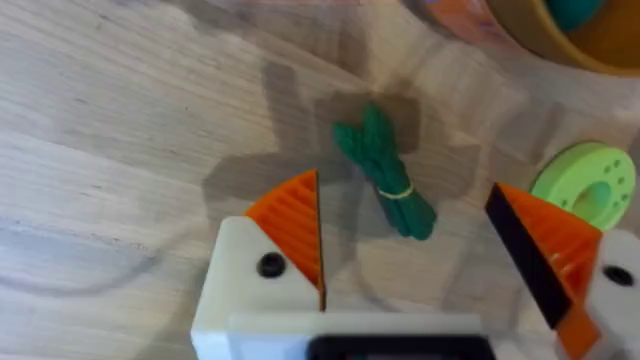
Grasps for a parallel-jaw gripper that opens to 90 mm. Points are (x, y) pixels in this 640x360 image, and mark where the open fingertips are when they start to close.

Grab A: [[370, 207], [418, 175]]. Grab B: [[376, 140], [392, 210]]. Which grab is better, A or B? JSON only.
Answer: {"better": "A", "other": "too_narrow"}

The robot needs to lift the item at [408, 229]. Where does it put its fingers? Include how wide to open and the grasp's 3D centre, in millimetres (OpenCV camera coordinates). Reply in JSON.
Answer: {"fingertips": [[358, 194], [412, 154]], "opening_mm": 43, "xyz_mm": [43, -6, 230]}

